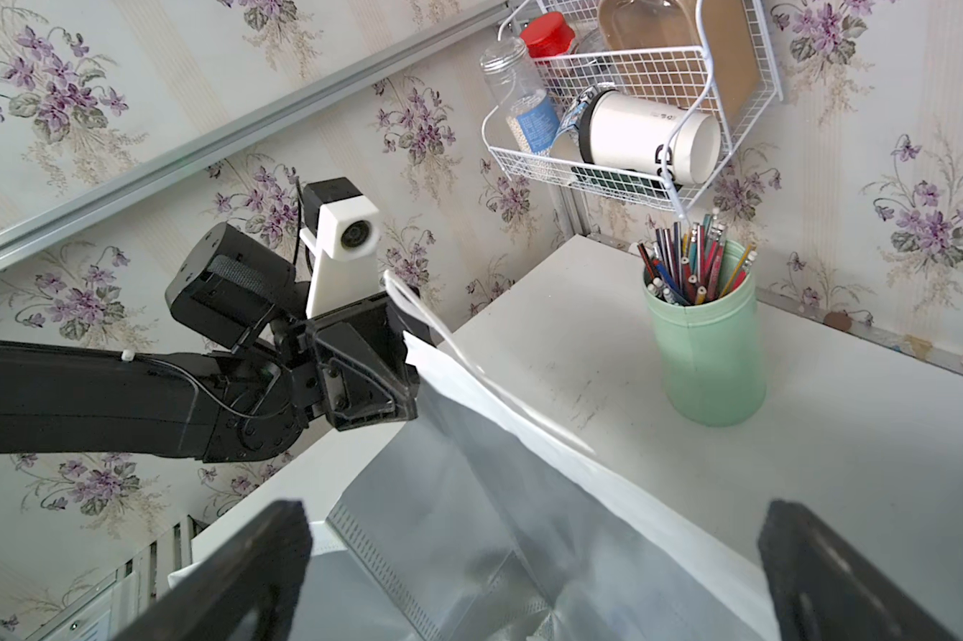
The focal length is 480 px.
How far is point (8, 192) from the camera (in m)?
0.487
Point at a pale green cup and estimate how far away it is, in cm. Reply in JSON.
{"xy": [706, 337], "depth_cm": 44.3}
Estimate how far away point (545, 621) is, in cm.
38.8
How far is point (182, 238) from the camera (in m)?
0.586
